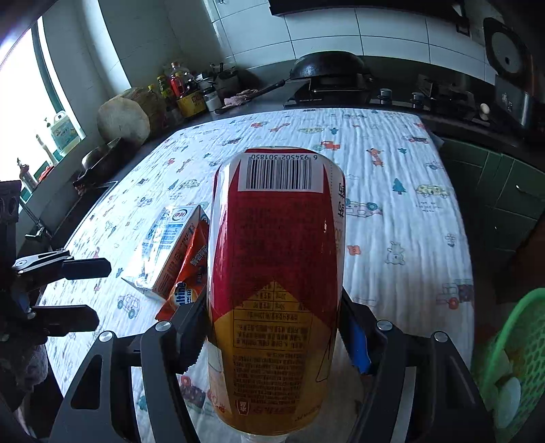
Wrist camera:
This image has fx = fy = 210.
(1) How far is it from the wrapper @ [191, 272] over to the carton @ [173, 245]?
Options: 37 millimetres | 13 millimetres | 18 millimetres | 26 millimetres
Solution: 37 millimetres
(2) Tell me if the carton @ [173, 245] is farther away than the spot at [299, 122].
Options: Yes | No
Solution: No
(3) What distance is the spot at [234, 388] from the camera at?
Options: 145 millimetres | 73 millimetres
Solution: 73 millimetres
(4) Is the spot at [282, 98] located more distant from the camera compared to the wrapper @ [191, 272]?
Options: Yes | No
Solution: Yes
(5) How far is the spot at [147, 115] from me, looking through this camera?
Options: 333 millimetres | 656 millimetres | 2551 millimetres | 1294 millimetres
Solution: 656 millimetres
